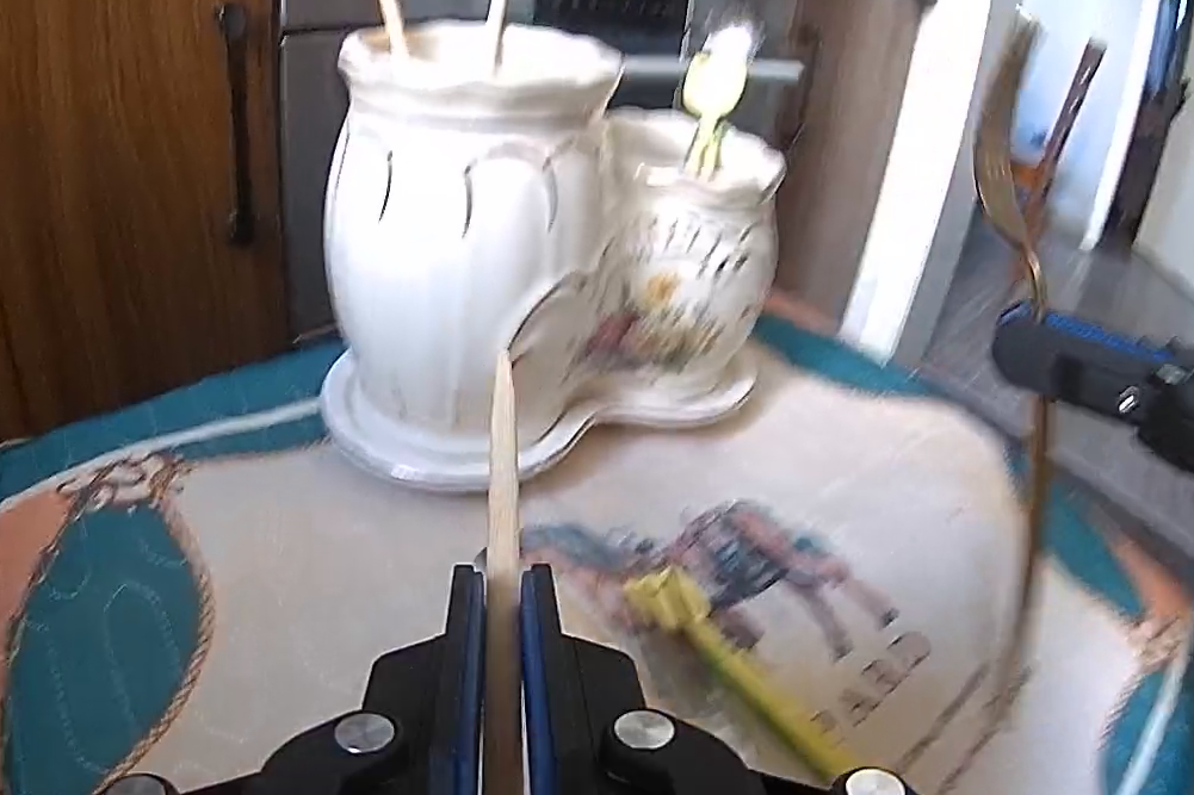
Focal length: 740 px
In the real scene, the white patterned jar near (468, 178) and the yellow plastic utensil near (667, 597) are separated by 5.7 inches, point to point.
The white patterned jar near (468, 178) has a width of 3.3 inches.
